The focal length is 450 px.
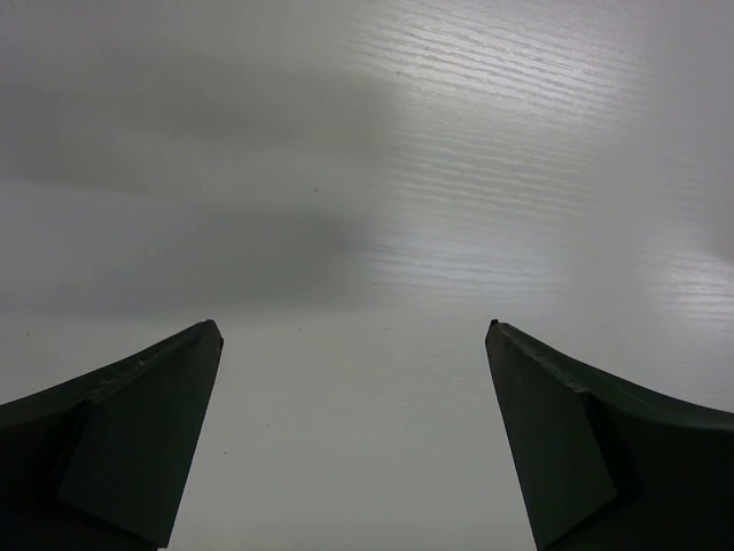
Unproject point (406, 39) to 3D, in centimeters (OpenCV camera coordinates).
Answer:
(1.3, -8.8, 16.7)

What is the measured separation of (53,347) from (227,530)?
0.170 metres

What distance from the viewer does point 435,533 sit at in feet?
1.076

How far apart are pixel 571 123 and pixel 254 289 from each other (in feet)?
0.521

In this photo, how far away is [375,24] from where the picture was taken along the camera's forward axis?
0.163m

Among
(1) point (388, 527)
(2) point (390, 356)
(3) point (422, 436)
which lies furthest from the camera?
(1) point (388, 527)

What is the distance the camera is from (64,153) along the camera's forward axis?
17.1 centimetres

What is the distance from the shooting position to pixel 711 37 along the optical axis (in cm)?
17.9

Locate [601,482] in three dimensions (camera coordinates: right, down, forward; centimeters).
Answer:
(4.0, 3.6, 7.8)

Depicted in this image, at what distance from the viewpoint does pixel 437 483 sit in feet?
0.981

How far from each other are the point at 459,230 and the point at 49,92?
6.69 inches

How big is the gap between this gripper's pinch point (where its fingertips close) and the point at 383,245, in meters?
0.068

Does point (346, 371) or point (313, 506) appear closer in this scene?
point (346, 371)

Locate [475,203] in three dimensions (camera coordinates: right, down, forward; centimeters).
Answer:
(4.7, -3.3, 20.3)

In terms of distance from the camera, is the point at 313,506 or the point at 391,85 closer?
the point at 391,85

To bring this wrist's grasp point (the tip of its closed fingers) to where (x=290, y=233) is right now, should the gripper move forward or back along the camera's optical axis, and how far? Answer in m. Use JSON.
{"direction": "forward", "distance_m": 0.050}

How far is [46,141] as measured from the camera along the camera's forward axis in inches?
6.63

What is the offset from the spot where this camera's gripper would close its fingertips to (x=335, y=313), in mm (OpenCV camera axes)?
(-11, 0, 74)

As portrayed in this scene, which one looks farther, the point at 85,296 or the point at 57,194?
the point at 85,296

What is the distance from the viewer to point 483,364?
25.2 centimetres

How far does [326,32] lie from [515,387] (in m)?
0.137

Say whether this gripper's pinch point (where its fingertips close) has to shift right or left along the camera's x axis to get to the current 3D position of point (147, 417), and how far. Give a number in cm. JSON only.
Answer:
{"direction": "left", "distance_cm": 4.5}

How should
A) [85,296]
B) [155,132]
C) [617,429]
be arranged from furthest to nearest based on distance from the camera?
1. [85,296]
2. [155,132]
3. [617,429]

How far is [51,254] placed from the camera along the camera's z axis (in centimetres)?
19.0

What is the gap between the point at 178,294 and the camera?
0.207m

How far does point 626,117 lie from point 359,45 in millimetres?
118

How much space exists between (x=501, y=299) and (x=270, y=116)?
0.141 meters
